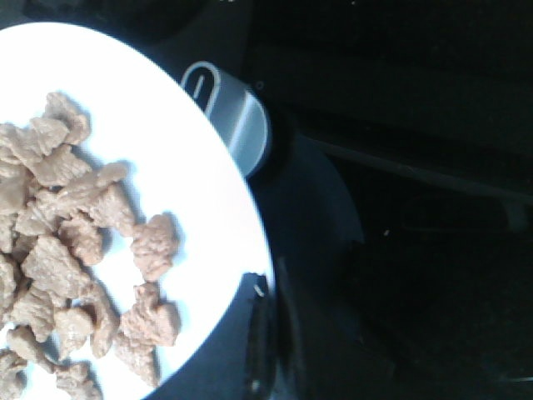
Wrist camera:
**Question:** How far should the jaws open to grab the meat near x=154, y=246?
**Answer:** 1.7 centimeters.

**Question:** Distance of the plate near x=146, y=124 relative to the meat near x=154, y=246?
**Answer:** 4.0 centimeters.

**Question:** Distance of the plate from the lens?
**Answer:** 13.2 centimeters.

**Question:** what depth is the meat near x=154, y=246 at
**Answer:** 13.7 centimeters.

